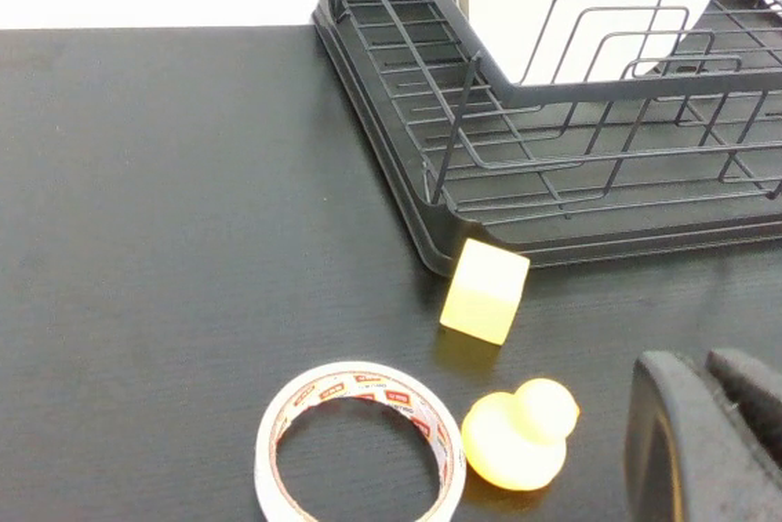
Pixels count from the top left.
From the camera's view, to catch the yellow duck before it topples sideways into the tape roll, put the support on its right or left side? Left.
Where should a robot be, left or right of the rack at pixel (691,155), to push it away from the side edge of the picture it's nearest? Right.
To centre the yellow duck in a zoomed-in view, which direction should the view window pan, right or left? Right.
Which border of the frame, left or right, lies furthest from the rack at pixel (691,155)? Left.
If the arm must stay on the far side of the tape roll from the yellow cube at pixel (486,287), which side of the tape roll should it be on, right or left? Left.
If a horizontal line sweeps up the photo from its bottom edge, which would it touch first, the yellow duck or the yellow cube at pixel (486,287)? The yellow duck.
